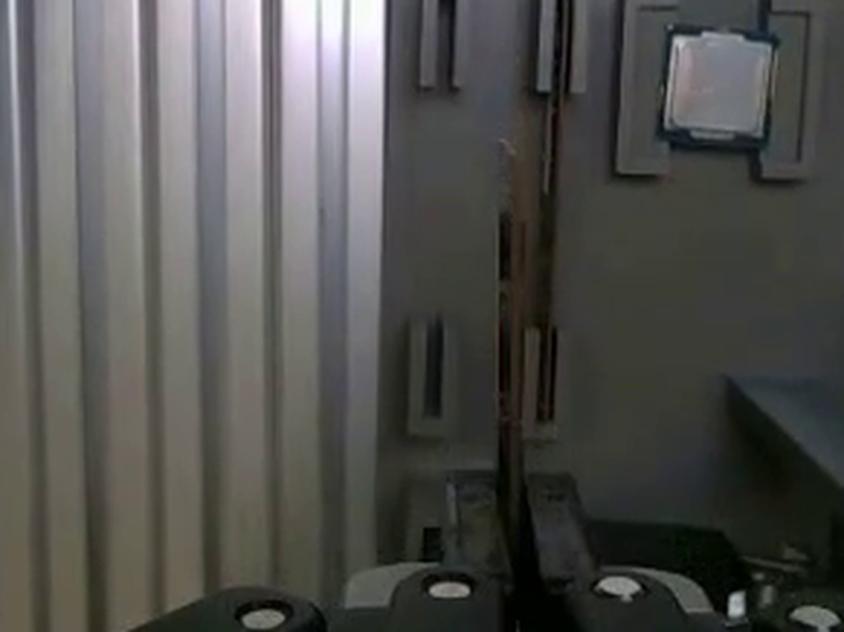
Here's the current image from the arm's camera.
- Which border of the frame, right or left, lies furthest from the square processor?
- Left.
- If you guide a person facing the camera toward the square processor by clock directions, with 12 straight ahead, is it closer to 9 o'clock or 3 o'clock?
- 9 o'clock.
